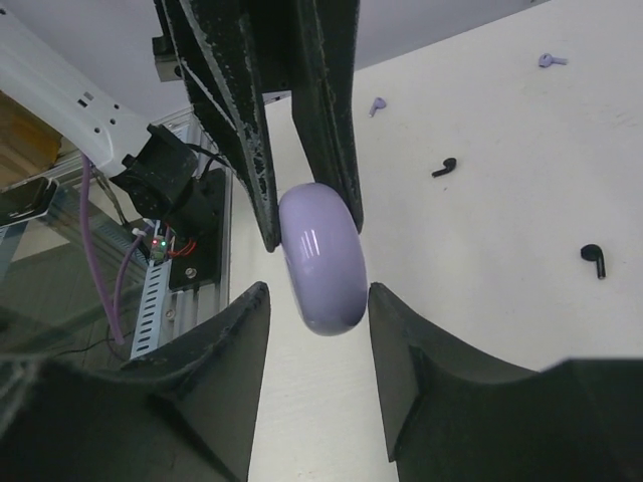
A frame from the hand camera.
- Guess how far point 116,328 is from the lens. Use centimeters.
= 45.1
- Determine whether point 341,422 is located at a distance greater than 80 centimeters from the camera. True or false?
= False
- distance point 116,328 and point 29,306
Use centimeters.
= 28.8
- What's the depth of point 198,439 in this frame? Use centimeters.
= 6.3
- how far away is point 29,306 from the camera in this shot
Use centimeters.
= 62.2
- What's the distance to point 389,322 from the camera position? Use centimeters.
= 10.5
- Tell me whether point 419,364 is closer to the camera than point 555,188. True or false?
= True
